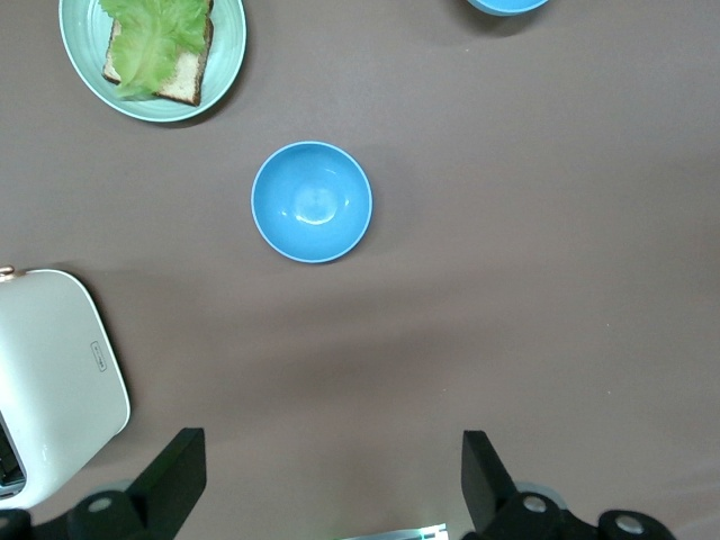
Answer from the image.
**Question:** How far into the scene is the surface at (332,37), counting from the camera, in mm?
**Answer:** Roughly 504 millimeters from the viewpoint.

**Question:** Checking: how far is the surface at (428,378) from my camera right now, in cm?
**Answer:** I'd estimate 58.8 centimeters.

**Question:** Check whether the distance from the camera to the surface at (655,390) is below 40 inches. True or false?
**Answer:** True

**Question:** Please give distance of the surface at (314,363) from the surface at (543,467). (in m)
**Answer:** I get 0.362 meters.

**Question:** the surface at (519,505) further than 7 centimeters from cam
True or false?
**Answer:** True

